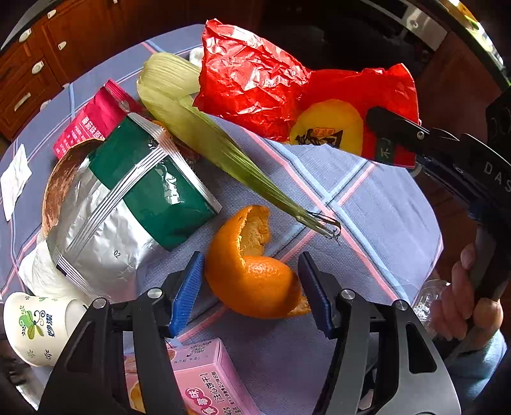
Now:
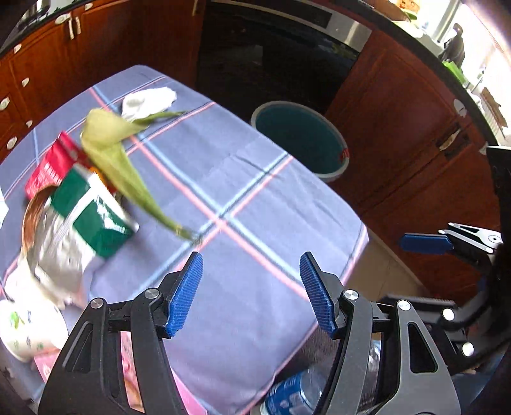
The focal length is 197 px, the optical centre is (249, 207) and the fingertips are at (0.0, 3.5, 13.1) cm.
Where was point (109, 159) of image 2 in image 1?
[181, 111]
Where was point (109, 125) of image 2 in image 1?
[178, 71]
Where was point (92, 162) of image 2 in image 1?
[153, 116]
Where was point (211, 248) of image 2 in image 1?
[317, 241]
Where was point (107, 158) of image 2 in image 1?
[178, 110]
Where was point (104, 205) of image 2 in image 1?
[175, 171]
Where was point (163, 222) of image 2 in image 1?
[273, 201]
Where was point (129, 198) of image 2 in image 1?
[216, 164]
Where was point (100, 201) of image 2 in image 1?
[169, 166]
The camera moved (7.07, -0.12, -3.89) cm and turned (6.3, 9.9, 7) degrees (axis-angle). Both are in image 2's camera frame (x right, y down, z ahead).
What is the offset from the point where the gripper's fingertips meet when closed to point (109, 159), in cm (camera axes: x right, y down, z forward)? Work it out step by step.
In image 1: (181, 111)
Lens distortion: too large to triangulate
Estimated depth ≈ 17.4 cm
Right of the camera ≈ -15.6 cm
Down from the camera ≈ -5.4 cm
Offset = (right, down, depth) − fingertips = (-15.6, -5.4, 17.4) − (0.0, 3.5, 13.1) = (-15.6, -8.9, 4.3) cm
Would the fingertips close on that exact spot? no
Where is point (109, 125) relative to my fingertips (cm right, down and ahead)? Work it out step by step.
In image 1: (178, 71)
Lens distortion: noticeable, but triangulation still works here
Corrected for the turn = (178, 71) rotated by (-6.3, -9.9, -7) degrees = (127, 102)
Parallax in y = 102 − 125 = -23 px
Pixels from centre = 102 − 207 = -105 px
Depth = (focal length × move down − pixels from centre × move ahead) / parallax = (197 × (-0.12) − (-105) × (-3.89)) / (-23) = (-23.64 − 408.45) / (-23) = -432.09 / (-23) = 18.8 cm
Right of the camera ≈ -18.0 cm
Down from the camera ≈ -10.5 cm
Offset = (right, down, depth) − fingertips = (-18.0, -10.5, 18.8) − (0.0, 3.5, 13.1) = (-18.0, -14.0, 5.7) cm
Would the fingertips close on that exact spot? no
